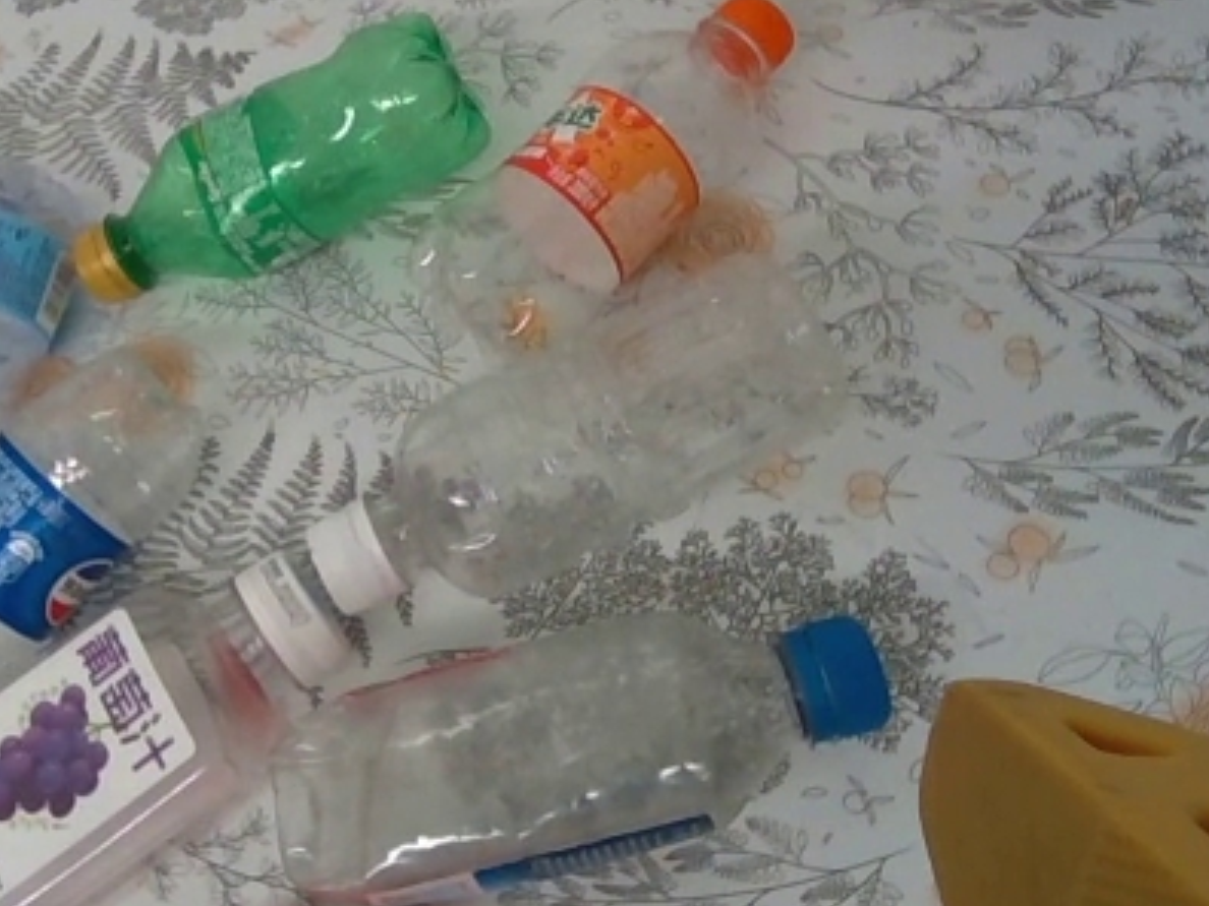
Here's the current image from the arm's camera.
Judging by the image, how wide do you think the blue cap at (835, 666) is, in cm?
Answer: 2.2 centimeters
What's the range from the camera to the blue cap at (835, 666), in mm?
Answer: 309 millimeters
